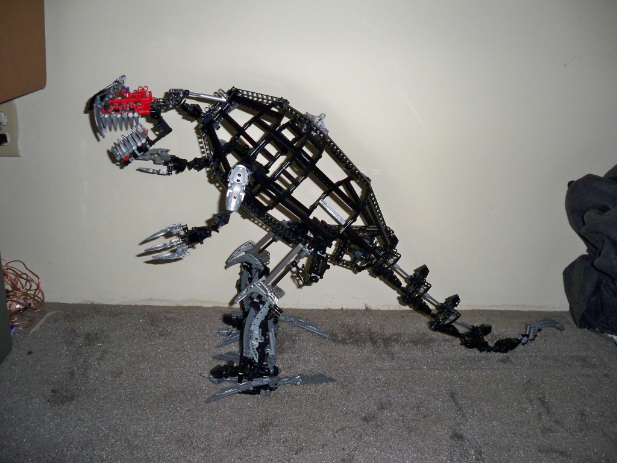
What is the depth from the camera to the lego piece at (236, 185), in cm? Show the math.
Edges: (240, 164), (233, 212)
Actual size across the view: about 6.9 cm
Apparent size = sqrt((240 - 233)^2 + (212 - 164)^2) = 49 px
Focal length: about 620 px
Distance from the camera = focal length * actual size / apparent size = 620 * 6.9 / 49 = 87.3 cm
